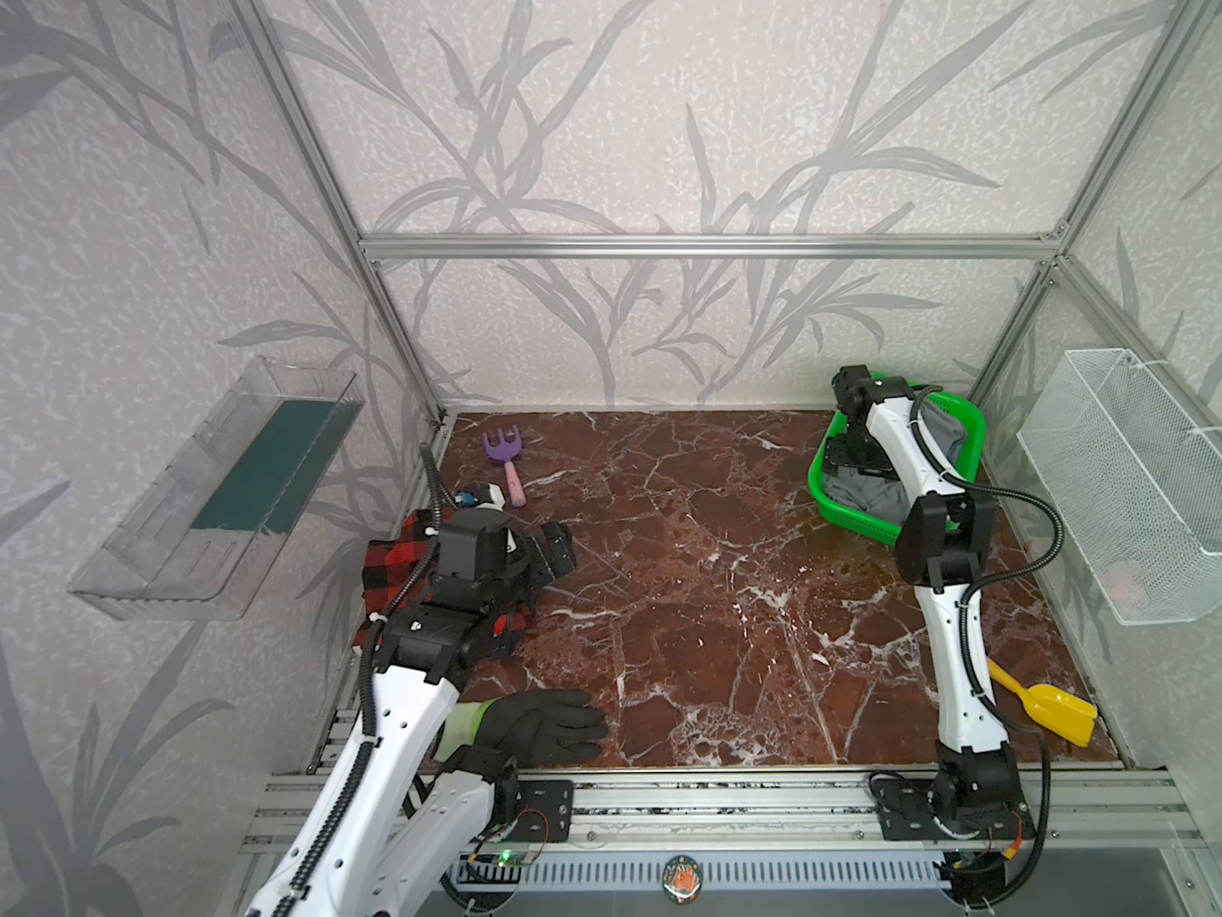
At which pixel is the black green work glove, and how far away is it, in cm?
(484, 736), 81.6 cm
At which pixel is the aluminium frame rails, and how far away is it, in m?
(657, 811), 0.767 m
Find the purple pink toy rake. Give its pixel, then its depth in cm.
(505, 448), 117.0 cm
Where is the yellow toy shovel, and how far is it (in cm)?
(1059, 712), 83.5 cm
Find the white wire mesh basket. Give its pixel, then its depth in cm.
(1155, 537), 78.8 cm
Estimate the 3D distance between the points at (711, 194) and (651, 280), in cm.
19.2
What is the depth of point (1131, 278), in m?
0.85
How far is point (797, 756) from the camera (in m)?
0.81
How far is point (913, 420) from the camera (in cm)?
77.2
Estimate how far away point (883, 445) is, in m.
0.80
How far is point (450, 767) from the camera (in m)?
0.66
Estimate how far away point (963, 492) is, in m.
0.69
